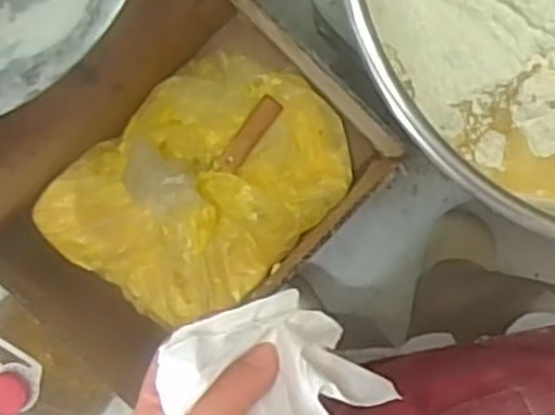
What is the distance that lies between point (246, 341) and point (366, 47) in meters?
0.268

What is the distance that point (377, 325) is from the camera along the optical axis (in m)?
1.168

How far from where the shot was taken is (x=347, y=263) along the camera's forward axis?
115.3 centimetres

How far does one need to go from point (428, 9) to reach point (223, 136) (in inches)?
11.07

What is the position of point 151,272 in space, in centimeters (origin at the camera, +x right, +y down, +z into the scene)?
(-14.1, 7.2, 86.6)

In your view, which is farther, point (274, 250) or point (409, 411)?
point (274, 250)

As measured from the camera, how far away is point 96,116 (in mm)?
800

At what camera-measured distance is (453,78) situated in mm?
722

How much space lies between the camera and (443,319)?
110.3 centimetres

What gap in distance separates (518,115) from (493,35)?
0.253 ft

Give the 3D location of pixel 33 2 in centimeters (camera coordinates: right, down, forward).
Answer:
(-19.5, -16.3, 62.0)

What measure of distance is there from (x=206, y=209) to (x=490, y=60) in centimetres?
34.0

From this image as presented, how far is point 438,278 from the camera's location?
1.109m

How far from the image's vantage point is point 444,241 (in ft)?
3.755

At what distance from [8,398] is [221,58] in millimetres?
445

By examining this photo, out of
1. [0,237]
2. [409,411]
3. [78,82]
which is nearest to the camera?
[409,411]

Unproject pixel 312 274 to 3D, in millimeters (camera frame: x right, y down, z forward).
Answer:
(51, 99, 1158)

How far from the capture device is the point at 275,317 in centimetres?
31.5

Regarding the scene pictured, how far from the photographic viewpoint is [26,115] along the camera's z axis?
0.760 m

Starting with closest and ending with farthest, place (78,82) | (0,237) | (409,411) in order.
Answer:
(409,411), (78,82), (0,237)

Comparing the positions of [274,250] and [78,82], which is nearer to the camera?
[78,82]

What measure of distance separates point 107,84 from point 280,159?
233 mm
